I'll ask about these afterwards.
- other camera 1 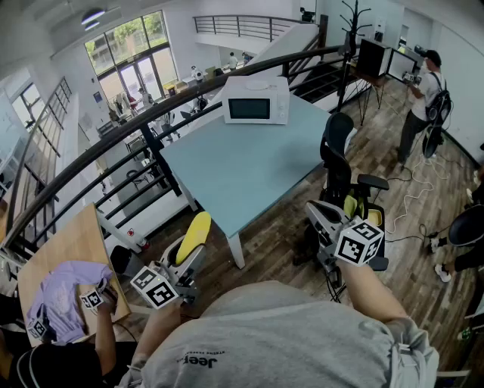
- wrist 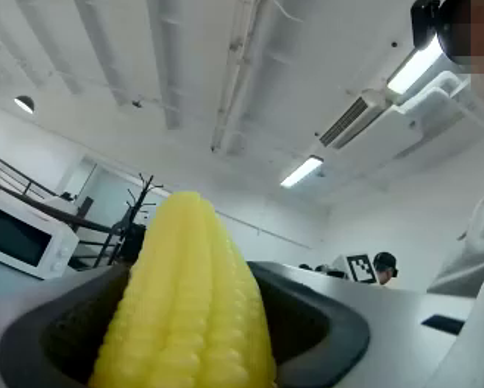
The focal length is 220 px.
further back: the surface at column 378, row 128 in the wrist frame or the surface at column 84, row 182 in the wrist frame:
surface at column 84, row 182 in the wrist frame
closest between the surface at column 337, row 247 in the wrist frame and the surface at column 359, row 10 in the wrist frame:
surface at column 359, row 10 in the wrist frame
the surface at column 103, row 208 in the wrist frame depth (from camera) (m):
5.30
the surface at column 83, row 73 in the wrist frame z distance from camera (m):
3.69
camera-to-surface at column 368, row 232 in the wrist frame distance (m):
3.66
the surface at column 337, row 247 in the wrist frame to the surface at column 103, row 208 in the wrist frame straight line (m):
5.63
